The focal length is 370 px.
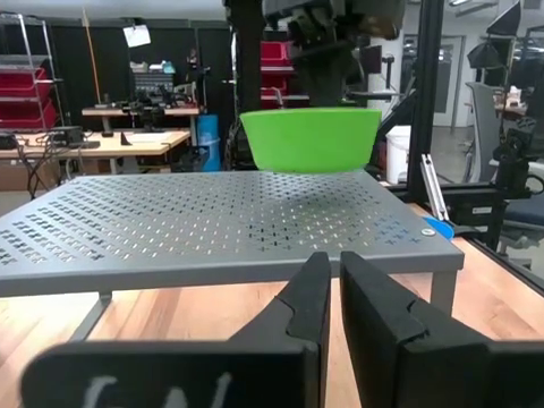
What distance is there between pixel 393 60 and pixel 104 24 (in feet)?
10.369

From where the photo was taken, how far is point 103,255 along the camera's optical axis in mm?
223

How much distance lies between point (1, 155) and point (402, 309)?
234.3 cm

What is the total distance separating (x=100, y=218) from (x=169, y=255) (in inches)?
3.83

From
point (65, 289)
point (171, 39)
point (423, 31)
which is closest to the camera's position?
point (65, 289)

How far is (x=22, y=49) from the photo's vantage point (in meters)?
4.360

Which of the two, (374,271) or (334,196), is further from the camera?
(334,196)

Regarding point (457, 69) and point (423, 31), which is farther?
point (457, 69)

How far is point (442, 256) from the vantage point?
208 millimetres

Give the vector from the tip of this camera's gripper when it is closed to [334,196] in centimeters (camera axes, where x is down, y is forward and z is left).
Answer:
(-2.7, 21.2, -3.6)

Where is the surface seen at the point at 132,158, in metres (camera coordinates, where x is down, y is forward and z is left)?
(-0.270, 2.240, 0.820)

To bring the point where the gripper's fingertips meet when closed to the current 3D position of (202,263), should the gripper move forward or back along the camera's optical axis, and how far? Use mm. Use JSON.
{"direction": "forward", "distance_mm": 100}

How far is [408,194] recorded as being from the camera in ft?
2.605

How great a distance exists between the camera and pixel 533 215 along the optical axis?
1.636 meters

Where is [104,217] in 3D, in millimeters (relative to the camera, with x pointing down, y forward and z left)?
(10, 289, 126)

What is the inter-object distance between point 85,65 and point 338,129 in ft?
15.896

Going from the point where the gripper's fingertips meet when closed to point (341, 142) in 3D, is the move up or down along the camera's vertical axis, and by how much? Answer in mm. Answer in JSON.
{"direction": "up", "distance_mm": 65}

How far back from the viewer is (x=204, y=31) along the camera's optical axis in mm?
4273

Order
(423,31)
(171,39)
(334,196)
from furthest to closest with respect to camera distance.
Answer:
(171,39) > (423,31) > (334,196)

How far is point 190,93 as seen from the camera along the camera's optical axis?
4460 millimetres

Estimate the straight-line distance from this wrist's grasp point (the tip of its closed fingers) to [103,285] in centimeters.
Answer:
14.9

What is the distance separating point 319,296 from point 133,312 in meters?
0.414

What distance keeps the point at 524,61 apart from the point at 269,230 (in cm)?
444.3

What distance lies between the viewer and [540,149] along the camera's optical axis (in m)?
0.736

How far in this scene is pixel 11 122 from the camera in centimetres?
389.0

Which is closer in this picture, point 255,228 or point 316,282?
point 316,282

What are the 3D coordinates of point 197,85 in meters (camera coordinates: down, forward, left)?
(-1.406, 4.456, 0.871)
